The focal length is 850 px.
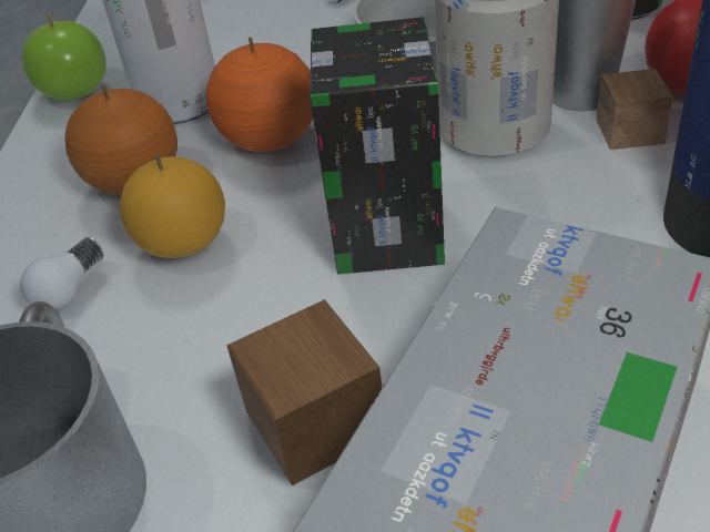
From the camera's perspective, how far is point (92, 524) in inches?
14.29

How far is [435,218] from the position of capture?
18.65 inches

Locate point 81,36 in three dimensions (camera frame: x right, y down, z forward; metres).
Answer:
(-0.210, -0.177, 0.655)

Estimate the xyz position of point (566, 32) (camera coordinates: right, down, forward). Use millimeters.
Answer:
(139, -154, 561)

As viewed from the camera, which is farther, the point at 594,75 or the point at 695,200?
the point at 594,75

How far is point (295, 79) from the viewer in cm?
56.3

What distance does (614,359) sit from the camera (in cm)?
33.2

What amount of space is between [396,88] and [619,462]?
21.0cm

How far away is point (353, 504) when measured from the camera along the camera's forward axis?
296mm

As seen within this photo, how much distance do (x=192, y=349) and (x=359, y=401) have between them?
0.124 meters

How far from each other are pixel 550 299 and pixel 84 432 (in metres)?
0.199

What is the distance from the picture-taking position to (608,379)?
32.5 centimetres

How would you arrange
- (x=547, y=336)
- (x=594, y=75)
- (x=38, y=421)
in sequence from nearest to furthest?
(x=547, y=336) < (x=38, y=421) < (x=594, y=75)

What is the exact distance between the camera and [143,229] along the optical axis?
0.492 meters

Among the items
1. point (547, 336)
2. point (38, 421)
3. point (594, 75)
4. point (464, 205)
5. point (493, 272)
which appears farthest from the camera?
point (594, 75)

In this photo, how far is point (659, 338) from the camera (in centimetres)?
33.7

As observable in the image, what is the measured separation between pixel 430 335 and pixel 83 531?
169 mm

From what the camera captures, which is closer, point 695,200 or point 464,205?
point 695,200

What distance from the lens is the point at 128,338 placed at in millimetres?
479

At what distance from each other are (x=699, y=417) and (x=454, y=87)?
0.832ft

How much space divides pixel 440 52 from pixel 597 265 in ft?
0.728

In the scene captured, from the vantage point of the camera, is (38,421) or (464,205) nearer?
(38,421)

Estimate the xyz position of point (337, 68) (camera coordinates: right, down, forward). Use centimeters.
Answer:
(-0.9, -10.2, 43.6)
